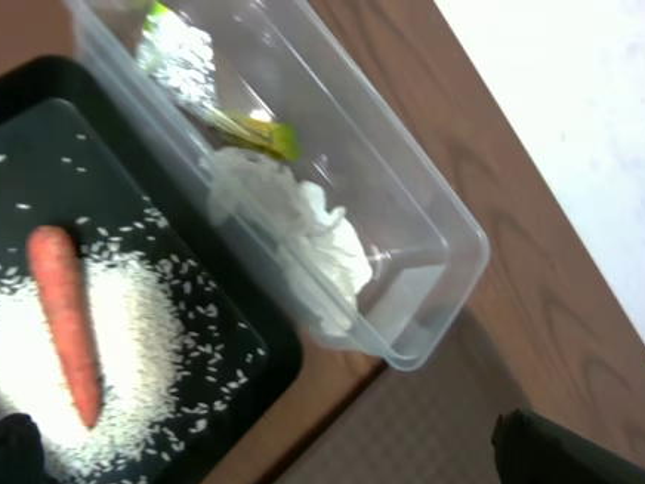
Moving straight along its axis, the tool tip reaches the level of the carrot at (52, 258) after 19.6 cm.
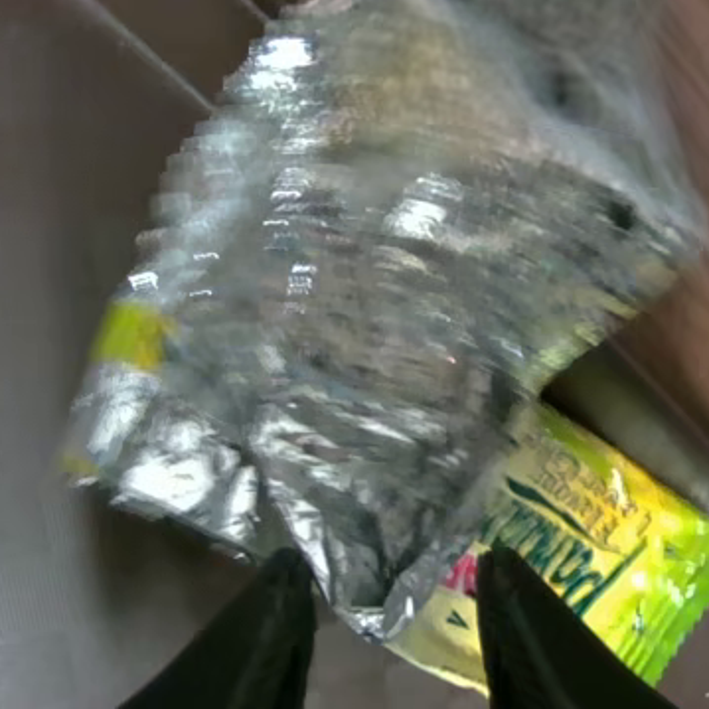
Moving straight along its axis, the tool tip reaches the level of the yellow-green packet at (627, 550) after 2.3 cm.
